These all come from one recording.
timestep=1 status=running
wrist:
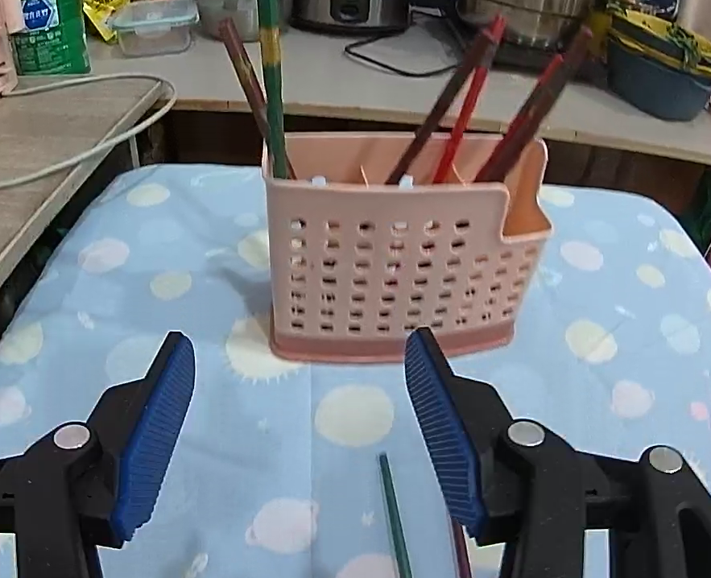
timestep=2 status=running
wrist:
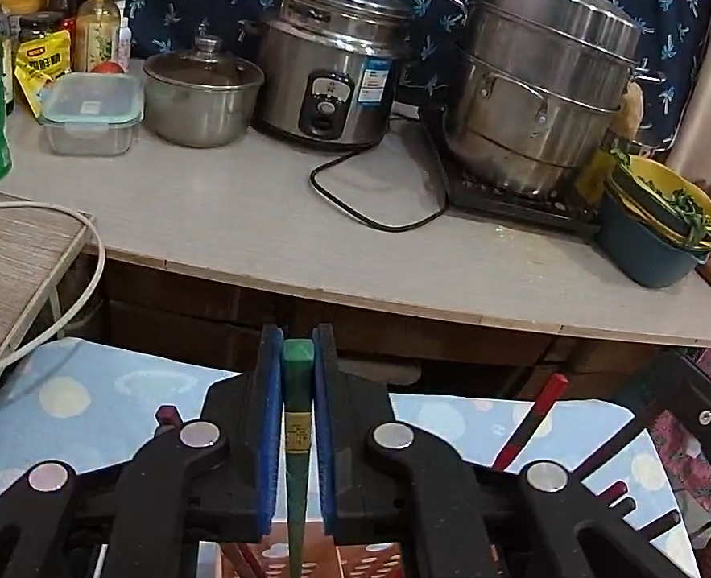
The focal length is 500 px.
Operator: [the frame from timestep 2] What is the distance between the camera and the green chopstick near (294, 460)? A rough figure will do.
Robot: The distance between the lens and the green chopstick near (294, 460) is 12 cm.
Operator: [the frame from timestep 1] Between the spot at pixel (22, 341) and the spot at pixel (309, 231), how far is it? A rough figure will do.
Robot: The estimated distance from the spot at pixel (22, 341) to the spot at pixel (309, 231) is 25 cm.
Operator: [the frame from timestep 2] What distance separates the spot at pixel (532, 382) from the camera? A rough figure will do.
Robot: The scene depth at the spot at pixel (532, 382) is 86 cm.
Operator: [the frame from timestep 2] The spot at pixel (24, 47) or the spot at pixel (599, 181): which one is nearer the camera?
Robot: Of the spot at pixel (24, 47) and the spot at pixel (599, 181), the shallower in depth is the spot at pixel (24, 47).
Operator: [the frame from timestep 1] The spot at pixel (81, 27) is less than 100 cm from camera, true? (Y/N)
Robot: Y
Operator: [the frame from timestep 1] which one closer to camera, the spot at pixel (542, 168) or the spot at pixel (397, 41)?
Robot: Between the spot at pixel (542, 168) and the spot at pixel (397, 41), the lens is nearest to the spot at pixel (542, 168).
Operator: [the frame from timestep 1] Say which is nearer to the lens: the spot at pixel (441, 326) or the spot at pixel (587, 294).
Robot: Between the spot at pixel (441, 326) and the spot at pixel (587, 294), the one closer to the camera is the spot at pixel (441, 326).
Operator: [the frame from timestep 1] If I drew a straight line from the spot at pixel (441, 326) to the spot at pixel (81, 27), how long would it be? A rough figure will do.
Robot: The spot at pixel (81, 27) lies at a distance from the spot at pixel (441, 326) of about 67 cm.
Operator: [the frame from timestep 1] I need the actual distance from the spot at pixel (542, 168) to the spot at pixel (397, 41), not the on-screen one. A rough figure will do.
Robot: The real-world distance between the spot at pixel (542, 168) and the spot at pixel (397, 41) is approximately 64 cm.
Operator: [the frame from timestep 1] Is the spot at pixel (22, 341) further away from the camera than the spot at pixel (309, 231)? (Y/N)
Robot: Y
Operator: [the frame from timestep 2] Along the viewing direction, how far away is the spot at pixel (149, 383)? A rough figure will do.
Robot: The camera is separated from the spot at pixel (149, 383) by 42 cm.
